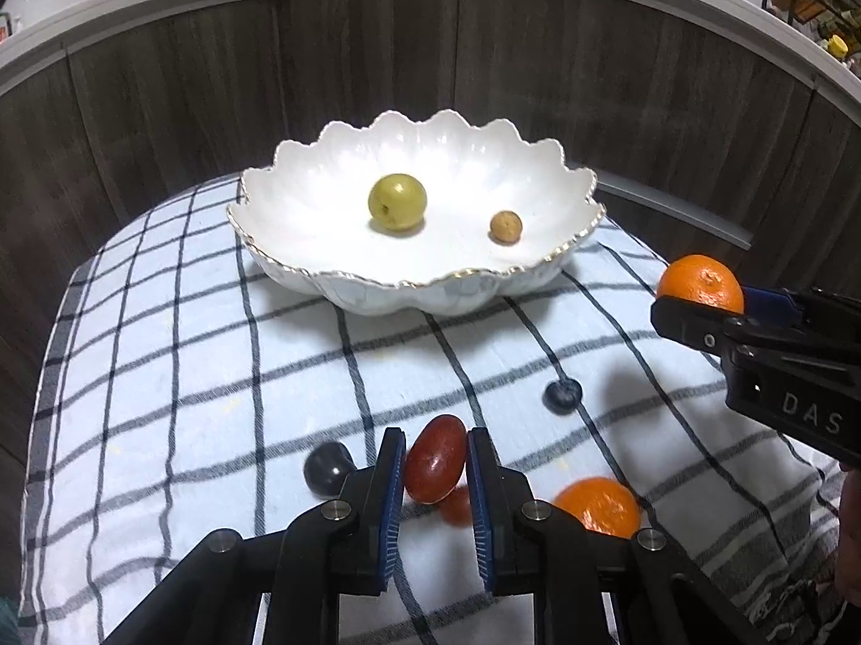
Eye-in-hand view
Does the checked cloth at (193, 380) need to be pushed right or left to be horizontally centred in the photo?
right
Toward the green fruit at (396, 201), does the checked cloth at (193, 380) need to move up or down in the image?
up
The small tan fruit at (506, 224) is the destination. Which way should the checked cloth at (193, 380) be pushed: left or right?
right
